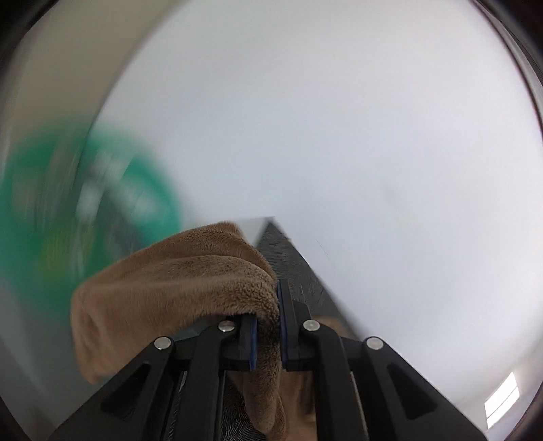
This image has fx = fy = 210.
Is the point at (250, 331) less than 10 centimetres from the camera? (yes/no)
Yes.
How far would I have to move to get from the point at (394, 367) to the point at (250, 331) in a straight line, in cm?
5.5 centimetres.
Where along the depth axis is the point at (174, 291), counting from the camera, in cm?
9.3 centimetres.
